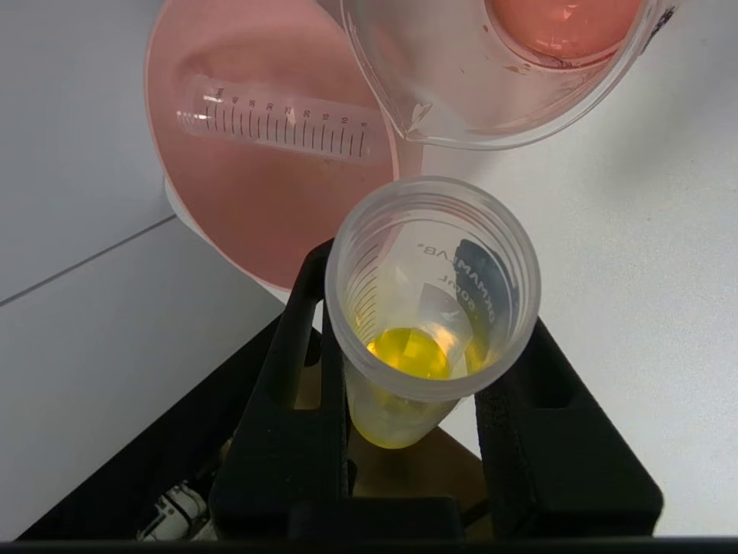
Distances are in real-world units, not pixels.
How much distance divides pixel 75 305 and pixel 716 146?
1.433 ft

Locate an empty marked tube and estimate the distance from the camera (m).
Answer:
(280, 128), 0.245 m

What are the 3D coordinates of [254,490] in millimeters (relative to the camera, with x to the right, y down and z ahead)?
(-16, 29, 67)

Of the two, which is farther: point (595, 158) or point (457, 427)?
point (457, 427)

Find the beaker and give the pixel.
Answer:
(490,70)

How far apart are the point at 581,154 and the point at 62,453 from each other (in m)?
0.566

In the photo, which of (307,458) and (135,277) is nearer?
(307,458)

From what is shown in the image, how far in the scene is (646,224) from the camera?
0.229 metres

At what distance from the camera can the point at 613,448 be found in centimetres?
7.2

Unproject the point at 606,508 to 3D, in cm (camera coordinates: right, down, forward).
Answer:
(3.1, 3.0, 6.5)

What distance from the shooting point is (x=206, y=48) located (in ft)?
0.817

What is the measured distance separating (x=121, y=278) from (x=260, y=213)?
0.696ft

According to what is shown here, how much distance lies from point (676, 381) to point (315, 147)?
0.222 m

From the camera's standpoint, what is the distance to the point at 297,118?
0.796 ft

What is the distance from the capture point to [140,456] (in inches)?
27.89

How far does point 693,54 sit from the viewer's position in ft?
0.622

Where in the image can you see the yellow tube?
[429,308]

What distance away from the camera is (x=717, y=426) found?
26.0 centimetres

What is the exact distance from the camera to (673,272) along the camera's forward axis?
0.233m

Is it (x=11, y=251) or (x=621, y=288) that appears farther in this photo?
(x=11, y=251)

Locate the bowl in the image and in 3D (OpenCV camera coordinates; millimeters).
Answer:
(258, 176), at (-67, -61, 298)
